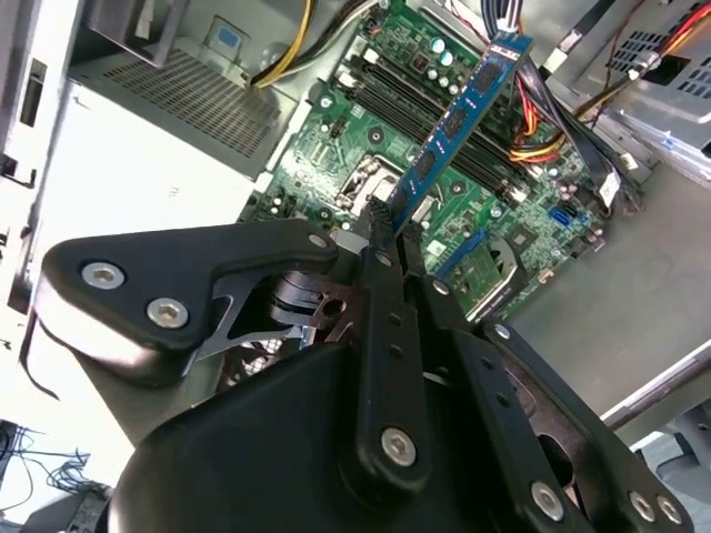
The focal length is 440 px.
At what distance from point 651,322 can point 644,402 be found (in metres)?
0.064

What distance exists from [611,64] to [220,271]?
0.296 m

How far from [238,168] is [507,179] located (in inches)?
8.45

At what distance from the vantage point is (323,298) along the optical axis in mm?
113

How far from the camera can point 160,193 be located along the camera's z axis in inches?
7.69

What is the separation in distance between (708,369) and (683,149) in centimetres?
11.3

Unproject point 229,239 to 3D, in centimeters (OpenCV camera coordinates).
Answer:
(-2.7, -0.5, 9.7)

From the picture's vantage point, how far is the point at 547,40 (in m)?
0.297

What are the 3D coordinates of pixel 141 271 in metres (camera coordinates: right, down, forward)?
(-0.037, 0.001, 0.077)

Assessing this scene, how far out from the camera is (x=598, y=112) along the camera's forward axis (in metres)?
0.262

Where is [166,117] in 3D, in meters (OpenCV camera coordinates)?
(-0.081, -0.064, 0.190)

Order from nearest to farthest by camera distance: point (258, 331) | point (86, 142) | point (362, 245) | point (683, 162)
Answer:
1. point (258, 331)
2. point (362, 245)
3. point (86, 142)
4. point (683, 162)

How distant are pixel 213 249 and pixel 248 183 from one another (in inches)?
4.21

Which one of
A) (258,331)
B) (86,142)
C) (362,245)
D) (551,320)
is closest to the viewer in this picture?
(258,331)

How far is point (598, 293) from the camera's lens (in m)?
0.331

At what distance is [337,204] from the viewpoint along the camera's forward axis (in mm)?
347

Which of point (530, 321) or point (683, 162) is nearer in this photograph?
point (683, 162)

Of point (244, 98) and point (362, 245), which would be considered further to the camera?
point (244, 98)

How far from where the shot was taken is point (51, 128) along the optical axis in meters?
0.174

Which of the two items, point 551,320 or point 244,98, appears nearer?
point 244,98

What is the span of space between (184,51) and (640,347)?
0.343 metres

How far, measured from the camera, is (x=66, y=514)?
186.4 cm

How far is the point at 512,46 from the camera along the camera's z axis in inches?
5.45
